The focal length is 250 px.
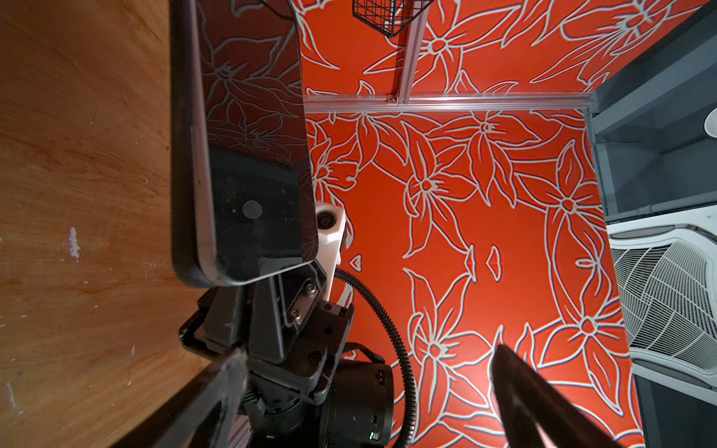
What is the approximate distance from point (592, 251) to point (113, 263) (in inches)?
37.89

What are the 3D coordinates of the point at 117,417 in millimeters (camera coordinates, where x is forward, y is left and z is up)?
(284, 277, -213)

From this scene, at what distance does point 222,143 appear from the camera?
8.9 centimetres

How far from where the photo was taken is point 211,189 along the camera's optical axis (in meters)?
0.08

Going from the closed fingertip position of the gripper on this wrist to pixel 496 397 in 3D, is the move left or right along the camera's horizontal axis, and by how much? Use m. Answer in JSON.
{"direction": "right", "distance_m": 0.044}

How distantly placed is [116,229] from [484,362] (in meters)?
0.75

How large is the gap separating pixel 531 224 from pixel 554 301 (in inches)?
7.49

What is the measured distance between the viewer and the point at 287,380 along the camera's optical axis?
0.477 ft

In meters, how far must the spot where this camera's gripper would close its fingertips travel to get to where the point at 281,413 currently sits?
0.10

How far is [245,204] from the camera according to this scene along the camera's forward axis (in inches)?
3.78

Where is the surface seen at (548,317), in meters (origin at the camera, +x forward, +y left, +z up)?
(0.636, -0.471, -0.239)

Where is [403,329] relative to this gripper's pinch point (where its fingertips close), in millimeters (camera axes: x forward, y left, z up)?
(554, -105, -221)

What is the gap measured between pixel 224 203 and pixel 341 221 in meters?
0.16

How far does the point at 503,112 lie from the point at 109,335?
932mm

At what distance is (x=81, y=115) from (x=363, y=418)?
1.216ft

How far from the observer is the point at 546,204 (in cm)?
68.9

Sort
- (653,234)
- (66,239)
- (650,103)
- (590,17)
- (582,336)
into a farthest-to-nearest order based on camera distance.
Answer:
(650,103), (653,234), (582,336), (590,17), (66,239)

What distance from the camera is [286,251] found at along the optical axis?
11.9 centimetres

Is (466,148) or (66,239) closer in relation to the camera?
(66,239)

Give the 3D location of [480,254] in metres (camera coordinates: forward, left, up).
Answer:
(0.673, -0.315, -0.095)

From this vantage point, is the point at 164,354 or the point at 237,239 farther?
the point at 164,354

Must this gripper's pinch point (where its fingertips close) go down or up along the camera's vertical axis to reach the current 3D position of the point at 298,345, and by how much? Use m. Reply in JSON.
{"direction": "down", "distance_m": 0.024}

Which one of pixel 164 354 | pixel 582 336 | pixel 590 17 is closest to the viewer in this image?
pixel 164 354

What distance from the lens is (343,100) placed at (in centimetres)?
74.4

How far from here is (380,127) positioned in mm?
753

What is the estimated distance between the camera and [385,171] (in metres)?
0.73

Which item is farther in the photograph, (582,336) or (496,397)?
(582,336)
